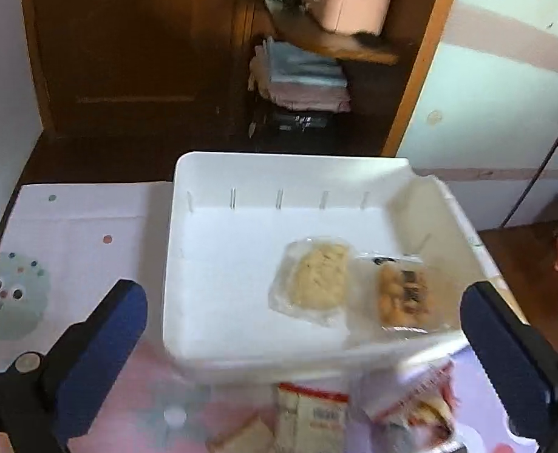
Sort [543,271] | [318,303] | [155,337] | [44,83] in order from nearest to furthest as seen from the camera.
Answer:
[155,337]
[318,303]
[44,83]
[543,271]

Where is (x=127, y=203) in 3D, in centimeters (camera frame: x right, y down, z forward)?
(-19.9, -2.6, 46.1)

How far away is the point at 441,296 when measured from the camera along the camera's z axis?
39.6 cm

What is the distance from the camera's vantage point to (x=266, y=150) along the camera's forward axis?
1.25m

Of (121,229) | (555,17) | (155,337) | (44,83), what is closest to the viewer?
(155,337)

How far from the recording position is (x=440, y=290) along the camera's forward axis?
1.310 feet

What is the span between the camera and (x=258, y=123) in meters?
1.27

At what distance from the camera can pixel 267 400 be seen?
1.075 feet

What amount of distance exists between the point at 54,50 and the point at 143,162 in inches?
24.21

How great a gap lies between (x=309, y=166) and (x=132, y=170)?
1187 mm

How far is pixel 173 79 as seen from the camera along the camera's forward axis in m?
1.38

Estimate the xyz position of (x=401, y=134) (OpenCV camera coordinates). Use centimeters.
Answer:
(33.0, -24.4, 94.9)

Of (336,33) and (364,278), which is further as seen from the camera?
(336,33)

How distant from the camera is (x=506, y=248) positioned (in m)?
1.45

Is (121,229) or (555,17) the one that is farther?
(555,17)

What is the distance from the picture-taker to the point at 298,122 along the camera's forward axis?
1160mm

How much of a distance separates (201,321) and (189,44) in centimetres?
122.5

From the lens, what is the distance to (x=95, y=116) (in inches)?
56.59

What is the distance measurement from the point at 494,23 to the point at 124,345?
3.324ft

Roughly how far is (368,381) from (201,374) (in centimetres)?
16.6

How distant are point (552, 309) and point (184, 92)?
1.81 meters

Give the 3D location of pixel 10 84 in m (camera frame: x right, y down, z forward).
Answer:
(-1.006, -0.479, 1.044)

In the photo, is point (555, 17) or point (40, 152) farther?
point (40, 152)
